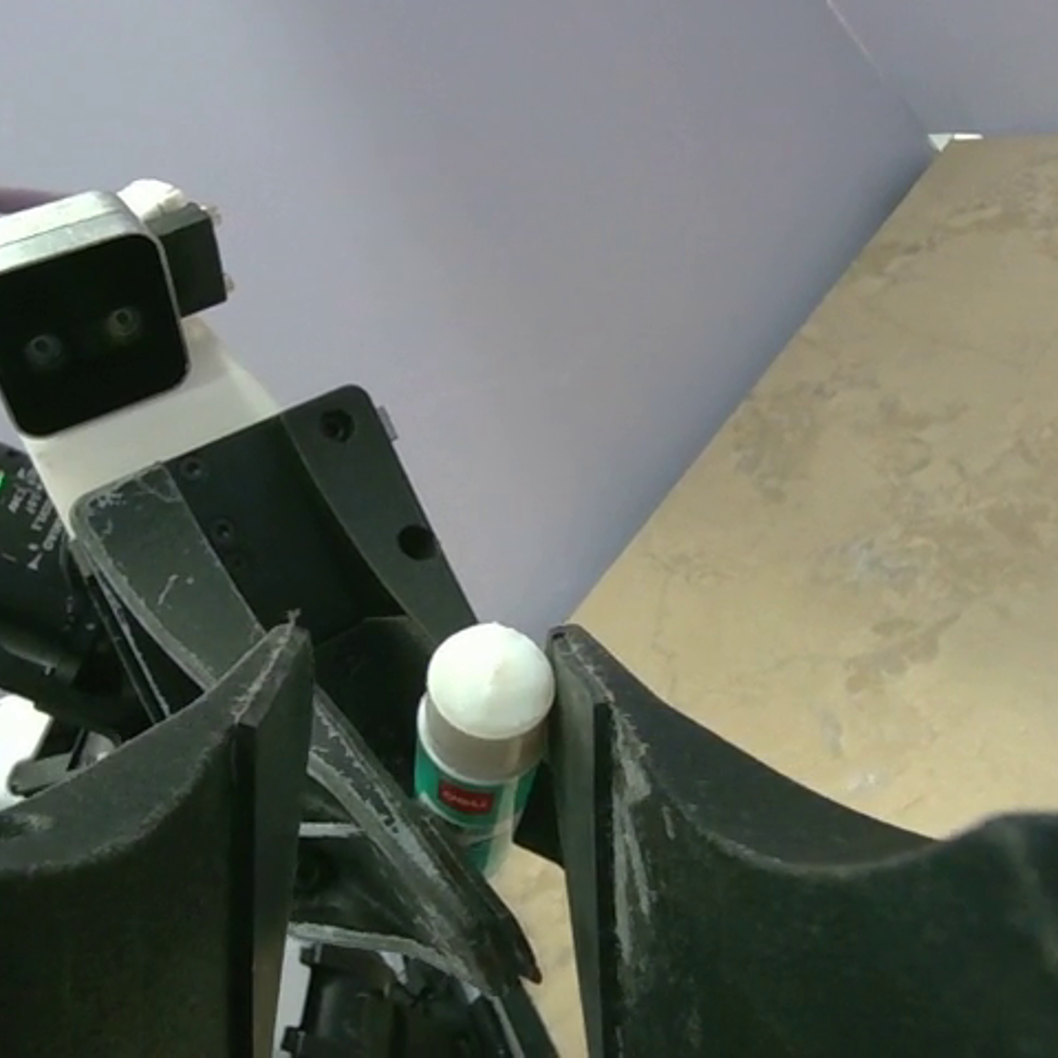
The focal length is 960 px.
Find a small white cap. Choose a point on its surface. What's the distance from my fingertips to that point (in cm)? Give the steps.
Where the fingertips would meet: at (426, 711), depth ≈ 14.8 cm
Small white cap: at (488, 671), depth ≈ 13.0 cm
Ahead = object depth − fingertip depth = 13.0 − 14.8 = -1.8 cm
Right of the fingertips ≈ 0.9 cm
Down from the fingertips ≈ -0.9 cm
Straight-line distance = √(ahead² + right² + down²) = √((-1.8)² + 0.9² + (-0.9)²) = 2.2 cm
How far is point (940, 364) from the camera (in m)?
0.655
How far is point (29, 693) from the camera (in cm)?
30.2
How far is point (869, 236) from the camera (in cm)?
83.4
